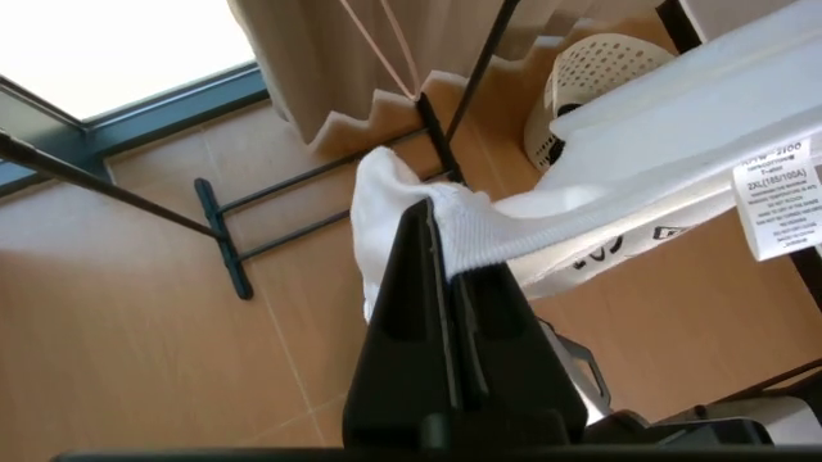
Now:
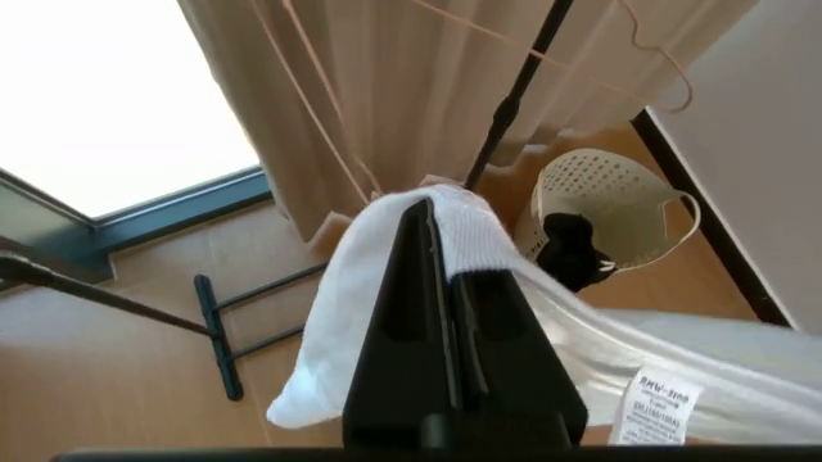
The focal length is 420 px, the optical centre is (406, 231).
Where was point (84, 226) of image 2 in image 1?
[73, 129]
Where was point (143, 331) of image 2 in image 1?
[148, 236]
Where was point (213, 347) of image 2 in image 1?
[220, 248]
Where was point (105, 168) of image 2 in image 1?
[86, 61]
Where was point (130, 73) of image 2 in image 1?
out of view
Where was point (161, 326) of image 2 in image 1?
[166, 231]
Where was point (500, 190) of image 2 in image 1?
[509, 87]
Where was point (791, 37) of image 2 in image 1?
out of view
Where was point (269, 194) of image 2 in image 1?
[265, 93]
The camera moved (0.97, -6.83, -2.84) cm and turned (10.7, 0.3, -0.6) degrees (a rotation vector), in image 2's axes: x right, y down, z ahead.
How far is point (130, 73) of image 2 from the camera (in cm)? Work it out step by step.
Same point in image 1: out of view, so can't triangulate
Depth ≈ 90.9 cm
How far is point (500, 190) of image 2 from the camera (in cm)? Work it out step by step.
Same point in image 1: (509, 87)
Lens distortion: small
With the camera's turn undone = (509, 87) rotated by (-10.7, -0.3, 0.6) degrees = (503, 171)
Shift in y = 171 - 190 = -19 px
Pixels from centre = 171 - 231 = -60 px
Depth = (focal length · move down - pixels from centre · move ahead) / shift = (420 · (-6.83) - (-60) · (-2.84)) / (-19) = (-2868.6 - 170.4) / (-19) = -3039 / (-19) = 159.9 cm
